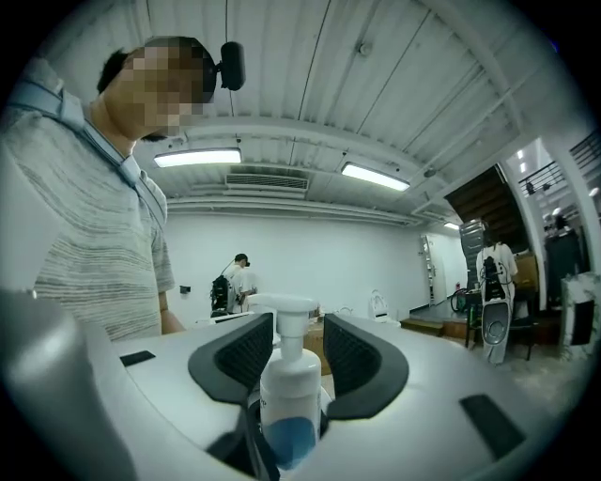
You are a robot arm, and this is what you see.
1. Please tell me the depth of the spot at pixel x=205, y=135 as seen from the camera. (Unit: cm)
133.8 centimeters.
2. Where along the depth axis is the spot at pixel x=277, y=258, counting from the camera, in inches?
97.7 inches.
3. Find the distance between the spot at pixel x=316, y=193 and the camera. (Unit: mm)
2677 millimeters.
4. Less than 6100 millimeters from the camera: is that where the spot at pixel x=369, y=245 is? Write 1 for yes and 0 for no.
1
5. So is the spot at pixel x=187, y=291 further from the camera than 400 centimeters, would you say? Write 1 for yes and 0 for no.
0
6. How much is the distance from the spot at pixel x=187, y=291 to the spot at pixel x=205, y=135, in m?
2.457 meters.
